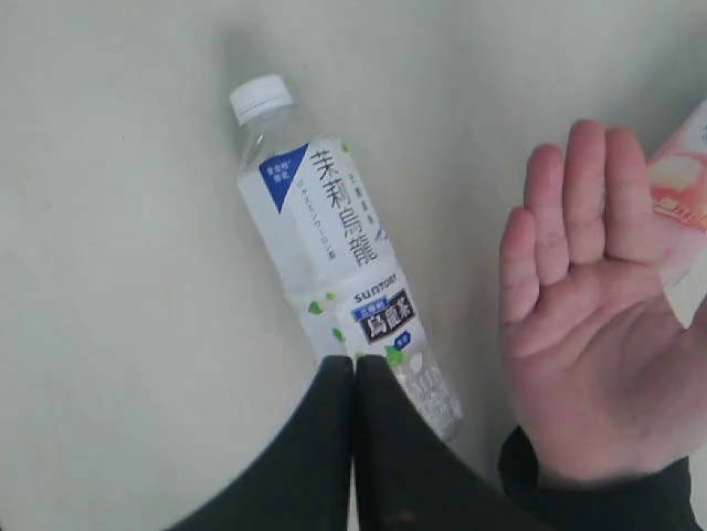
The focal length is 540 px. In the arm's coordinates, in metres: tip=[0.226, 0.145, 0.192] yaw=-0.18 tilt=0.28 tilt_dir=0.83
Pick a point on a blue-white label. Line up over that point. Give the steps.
Blue-white label: at (337, 249)
Where the gripper would land: (302, 275)
Gap right in the image ≈ 0.017 m
Gap up in the image ≈ 0.013 m
Image right, in the arm's axes = (cos(yaw), sin(yaw)) = (cos(-0.18), sin(-0.18)) = (0.984, -0.179)
Image up, in the arm's axes = (-sin(yaw), cos(yaw)) = (0.179, 0.984)
Move = gap right · image right + gap up · image up = 0.017 · (0.984, -0.179) + 0.013 · (0.179, 0.984) = (0.019, 0.010) m
Target = tip + move = (0.226, 0.145) + (0.019, 0.010) = (0.245, 0.155) m
Length of the move = √(0.019² + 0.010²) = 0.021 m
Already lined up (within 0.02 m)? 0.021 ≥ 0.02, so no
